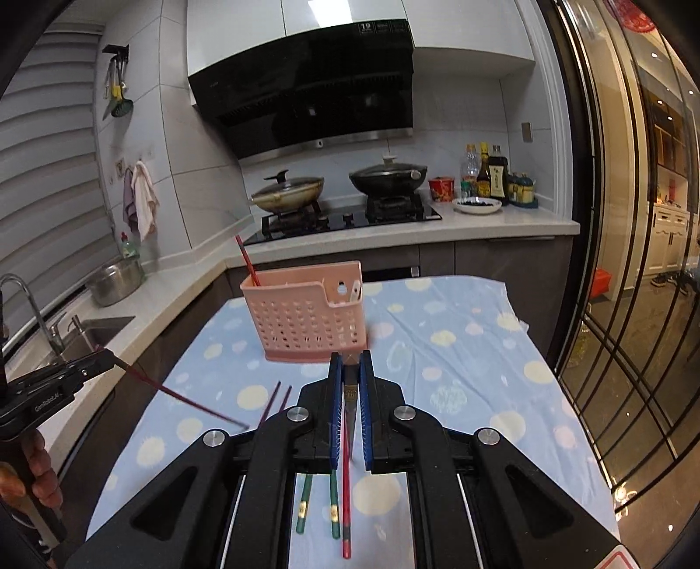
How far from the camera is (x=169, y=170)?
0.751 m

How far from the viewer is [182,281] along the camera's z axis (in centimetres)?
76.1

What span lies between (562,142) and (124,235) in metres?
1.805

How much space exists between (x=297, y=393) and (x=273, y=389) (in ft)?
0.143

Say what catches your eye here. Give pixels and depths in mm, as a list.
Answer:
- red chopstick [347,495]: 235 mm
- pink perforated utensil holder [306,317]: 405 mm
- cloth-covered table [460,350]: 413 mm

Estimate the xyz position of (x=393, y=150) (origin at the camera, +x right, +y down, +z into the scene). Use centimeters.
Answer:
(20.4, -71.2, 119.9)

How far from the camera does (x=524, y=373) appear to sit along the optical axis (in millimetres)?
339

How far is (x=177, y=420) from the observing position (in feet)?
1.115

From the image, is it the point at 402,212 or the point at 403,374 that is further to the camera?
the point at 402,212

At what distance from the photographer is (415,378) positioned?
379 mm

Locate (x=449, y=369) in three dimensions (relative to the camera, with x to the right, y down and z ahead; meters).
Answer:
(0.147, 0.114, 0.382)

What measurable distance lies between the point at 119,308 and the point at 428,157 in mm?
1474

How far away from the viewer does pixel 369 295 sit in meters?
0.607

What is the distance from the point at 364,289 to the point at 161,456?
1.753 feet

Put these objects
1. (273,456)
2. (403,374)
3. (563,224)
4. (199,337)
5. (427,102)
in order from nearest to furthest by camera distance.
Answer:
(273,456)
(403,374)
(199,337)
(563,224)
(427,102)

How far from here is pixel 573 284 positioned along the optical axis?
2.751 ft

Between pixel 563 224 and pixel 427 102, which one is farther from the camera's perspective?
pixel 427 102

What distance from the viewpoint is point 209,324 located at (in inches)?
23.80
